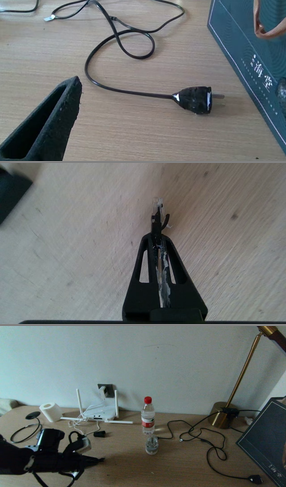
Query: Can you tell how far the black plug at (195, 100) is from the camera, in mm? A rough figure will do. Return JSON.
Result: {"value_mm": 277}
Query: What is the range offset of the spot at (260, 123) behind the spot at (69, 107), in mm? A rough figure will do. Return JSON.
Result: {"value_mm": 171}
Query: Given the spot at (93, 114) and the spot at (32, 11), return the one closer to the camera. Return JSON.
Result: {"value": "spot at (93, 114)"}
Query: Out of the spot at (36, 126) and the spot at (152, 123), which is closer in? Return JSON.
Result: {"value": "spot at (36, 126)"}
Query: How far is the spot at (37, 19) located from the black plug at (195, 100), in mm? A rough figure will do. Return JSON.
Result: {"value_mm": 327}
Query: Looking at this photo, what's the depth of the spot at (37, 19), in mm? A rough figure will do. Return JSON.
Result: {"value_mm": 452}
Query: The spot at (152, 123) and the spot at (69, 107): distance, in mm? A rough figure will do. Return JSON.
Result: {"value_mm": 184}
